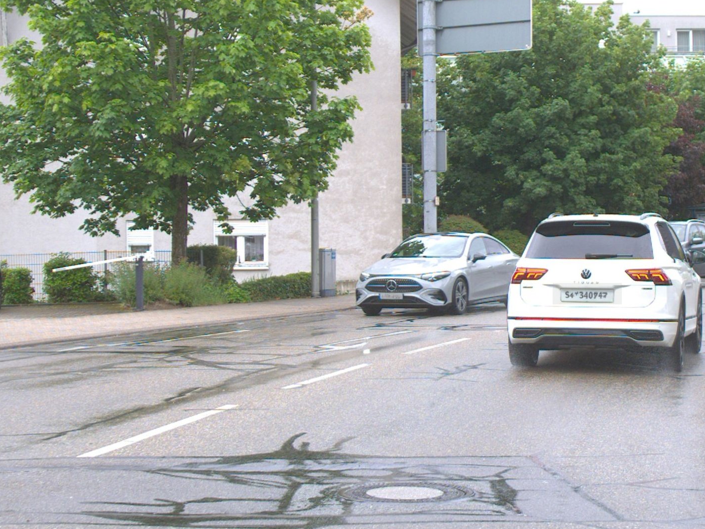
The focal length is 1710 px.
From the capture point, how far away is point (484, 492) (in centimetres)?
991

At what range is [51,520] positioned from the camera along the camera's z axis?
859 cm

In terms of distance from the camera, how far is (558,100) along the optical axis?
50.7 meters

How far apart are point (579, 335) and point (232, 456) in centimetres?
660

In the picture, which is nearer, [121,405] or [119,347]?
[121,405]

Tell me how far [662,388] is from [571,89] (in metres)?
35.0

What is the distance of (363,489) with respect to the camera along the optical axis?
9972 millimetres

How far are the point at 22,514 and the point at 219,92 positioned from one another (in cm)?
2213

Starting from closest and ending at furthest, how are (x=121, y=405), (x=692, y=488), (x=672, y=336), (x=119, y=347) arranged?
(x=692, y=488) < (x=121, y=405) < (x=672, y=336) < (x=119, y=347)

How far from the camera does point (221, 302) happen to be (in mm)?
32247

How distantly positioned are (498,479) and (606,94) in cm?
4024

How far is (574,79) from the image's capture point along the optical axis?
1994 inches

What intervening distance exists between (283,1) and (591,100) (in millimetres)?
21304

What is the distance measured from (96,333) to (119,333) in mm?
334

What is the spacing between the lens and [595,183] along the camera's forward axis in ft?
164

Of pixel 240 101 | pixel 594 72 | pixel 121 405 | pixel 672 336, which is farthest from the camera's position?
pixel 594 72

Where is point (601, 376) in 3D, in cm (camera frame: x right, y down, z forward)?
(253, 113, 1738)

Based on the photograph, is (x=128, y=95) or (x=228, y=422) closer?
(x=228, y=422)

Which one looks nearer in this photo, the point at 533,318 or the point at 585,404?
the point at 585,404

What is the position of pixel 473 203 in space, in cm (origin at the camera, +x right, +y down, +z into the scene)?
(366, -182, 5167)

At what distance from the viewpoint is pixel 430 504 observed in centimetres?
938

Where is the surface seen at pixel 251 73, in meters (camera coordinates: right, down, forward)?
(-1.82, -3.42, 30.81)

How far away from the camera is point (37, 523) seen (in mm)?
8550
